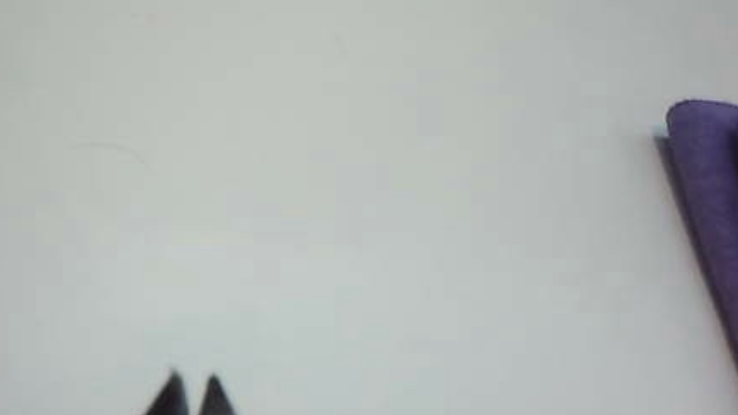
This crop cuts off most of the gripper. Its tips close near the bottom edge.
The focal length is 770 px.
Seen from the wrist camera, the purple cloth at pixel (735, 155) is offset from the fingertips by 19 centimetres right.
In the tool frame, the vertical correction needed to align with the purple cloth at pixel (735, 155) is 9 centimetres down.
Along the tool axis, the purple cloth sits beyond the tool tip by 19 centimetres.
